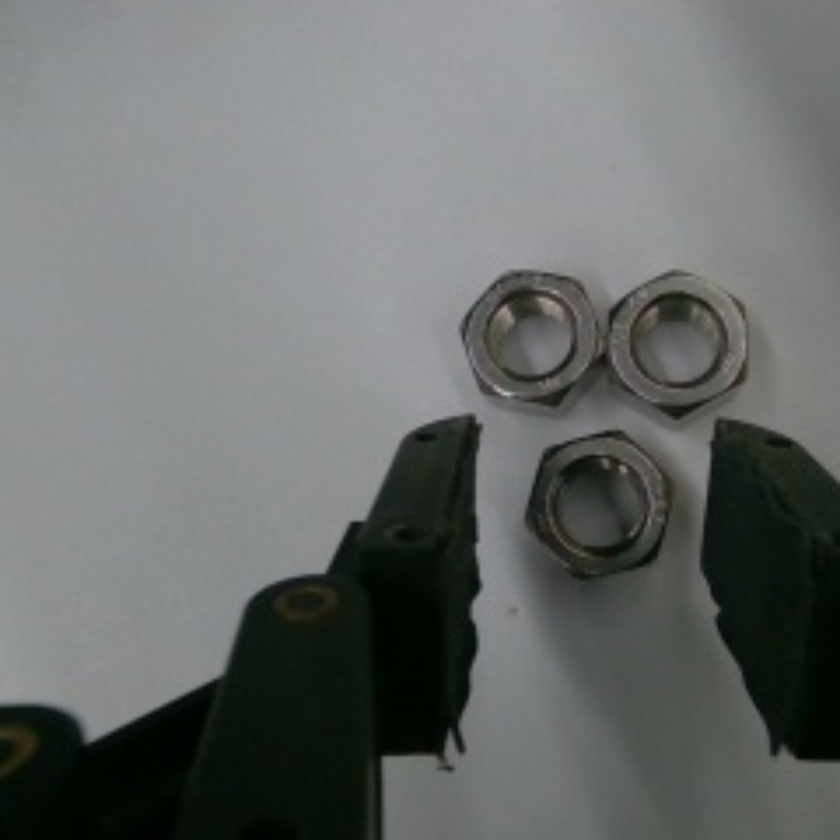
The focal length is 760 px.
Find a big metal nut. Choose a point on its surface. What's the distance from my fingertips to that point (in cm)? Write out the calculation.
Where the fingertips would meet: at (577, 464), depth ≈ 11.2 cm
Big metal nut: at (530, 292), depth ≈ 12.2 cm
Forward = object depth - fingertip depth = 12.2 - 11.2 = 1.0 cm
Right of the fingertips ≈ -0.7 cm
Down from the fingertips ≈ -2.7 cm
Straight-line distance = √(forward² + right² + down²) = √(1.0² + (-0.7)² + (-2.7)²) = 3.0 cm
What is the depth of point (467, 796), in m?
0.117
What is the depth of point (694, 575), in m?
0.119
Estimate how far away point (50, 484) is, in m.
0.135
